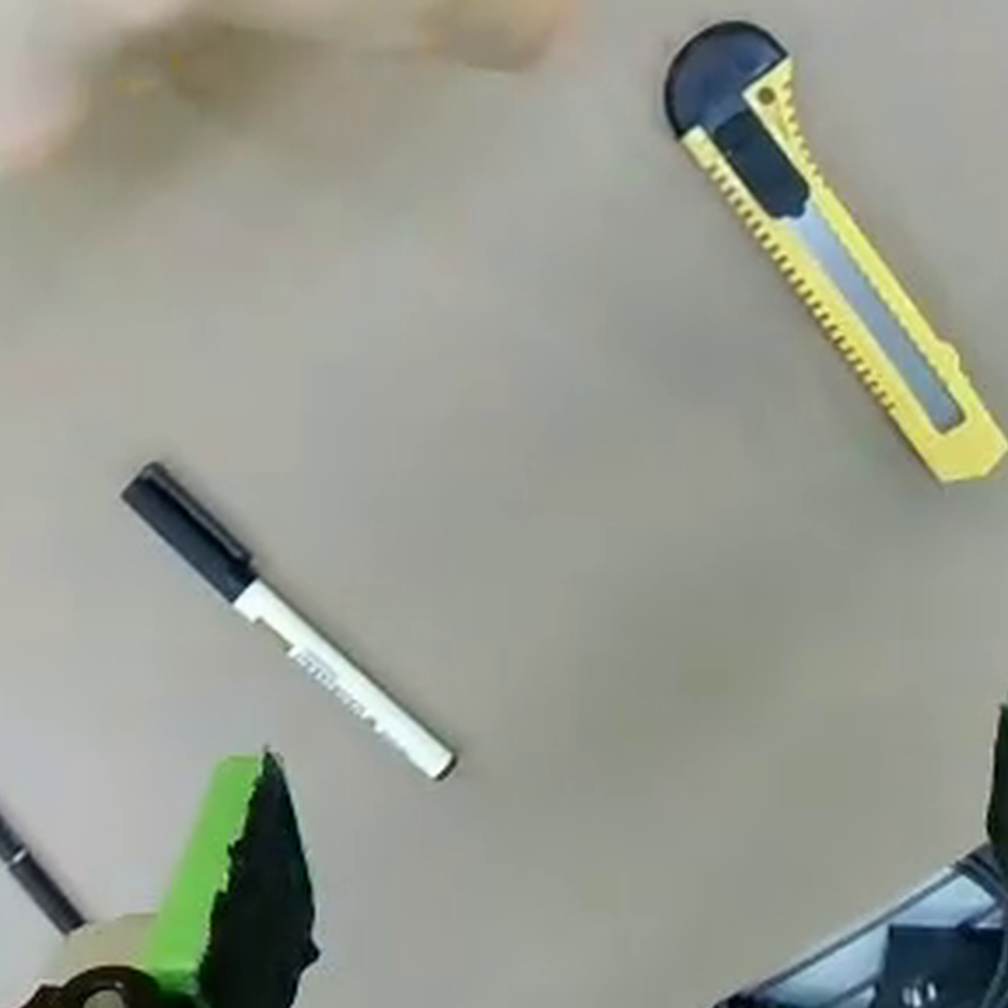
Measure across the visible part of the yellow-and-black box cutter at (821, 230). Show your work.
Real span ≈ 15.1 cm
Opposite edges: (693, 37), (984, 474)
Span in the image = √((984 − 693)² + (474 − 37)²) = 525 px
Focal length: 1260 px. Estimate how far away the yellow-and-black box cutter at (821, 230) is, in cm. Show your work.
Depth = focal length × real span / span in the image = 1260 × 15.1 / 525 = 36.2 cm
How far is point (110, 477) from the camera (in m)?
0.40
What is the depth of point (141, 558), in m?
0.41
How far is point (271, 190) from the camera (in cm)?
37.4
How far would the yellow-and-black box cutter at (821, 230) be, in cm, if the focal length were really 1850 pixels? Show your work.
Depth = focal length × real span / span in the image = 1850 × 15.1 / 525 = 53.2 cm
